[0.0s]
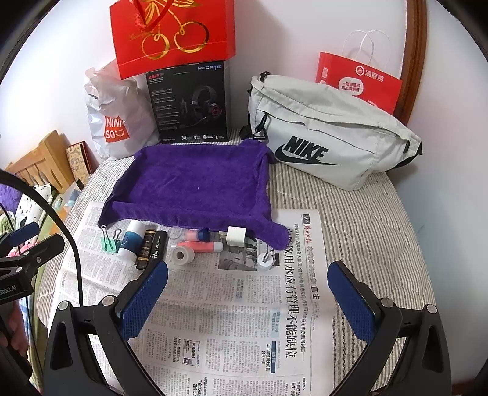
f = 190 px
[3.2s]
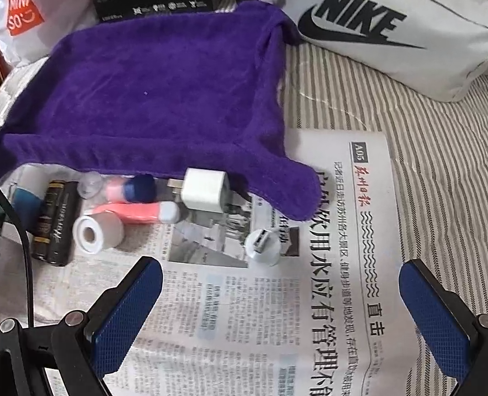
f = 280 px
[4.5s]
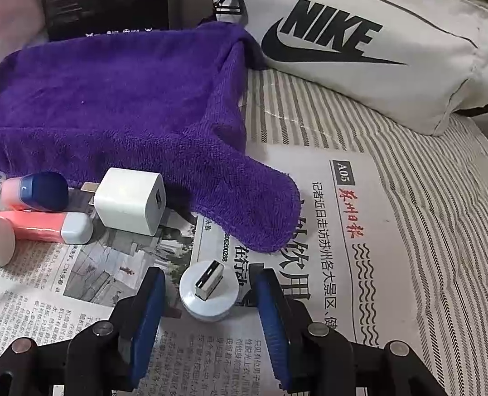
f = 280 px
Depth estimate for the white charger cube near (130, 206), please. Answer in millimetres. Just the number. 120
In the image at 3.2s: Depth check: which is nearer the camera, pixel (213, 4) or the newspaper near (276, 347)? newspaper near (276, 347)
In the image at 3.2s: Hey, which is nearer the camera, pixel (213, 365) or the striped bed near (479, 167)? pixel (213, 365)
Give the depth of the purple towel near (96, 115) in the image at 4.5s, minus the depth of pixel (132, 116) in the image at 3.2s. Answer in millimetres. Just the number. -61
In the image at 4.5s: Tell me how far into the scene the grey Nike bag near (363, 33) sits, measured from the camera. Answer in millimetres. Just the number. 203
